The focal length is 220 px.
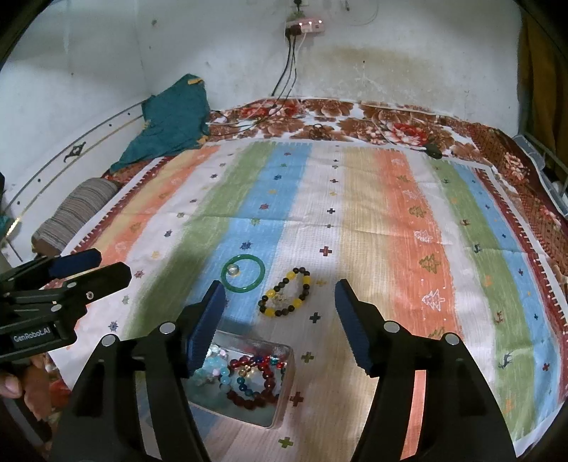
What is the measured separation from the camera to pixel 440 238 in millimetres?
347

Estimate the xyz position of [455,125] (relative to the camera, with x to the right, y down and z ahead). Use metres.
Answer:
(0.756, -0.469, 0.646)

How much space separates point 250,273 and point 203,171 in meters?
0.411

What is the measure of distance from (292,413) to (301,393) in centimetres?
2.8

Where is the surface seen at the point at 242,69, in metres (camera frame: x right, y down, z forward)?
(-0.196, -0.772, 0.816)

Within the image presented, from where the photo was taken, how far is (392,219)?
39.5 centimetres

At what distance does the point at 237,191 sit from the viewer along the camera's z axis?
0.515m

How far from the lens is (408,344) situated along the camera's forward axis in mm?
64

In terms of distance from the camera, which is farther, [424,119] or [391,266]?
[424,119]

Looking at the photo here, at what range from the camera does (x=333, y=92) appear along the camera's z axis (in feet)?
2.682

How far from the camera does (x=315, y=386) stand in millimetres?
208

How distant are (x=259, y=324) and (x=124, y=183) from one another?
75.1 cm

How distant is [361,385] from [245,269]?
0.816ft

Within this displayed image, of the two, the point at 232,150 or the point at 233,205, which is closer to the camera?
the point at 233,205

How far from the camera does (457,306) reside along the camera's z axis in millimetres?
248

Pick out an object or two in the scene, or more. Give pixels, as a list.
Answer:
- shiny metal tin (287, 379)
- green bangle (243, 272)
- yellow-and-dark bead bracelet (284, 296)

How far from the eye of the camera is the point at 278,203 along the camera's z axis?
0.467 metres

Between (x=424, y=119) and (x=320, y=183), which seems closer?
(x=320, y=183)
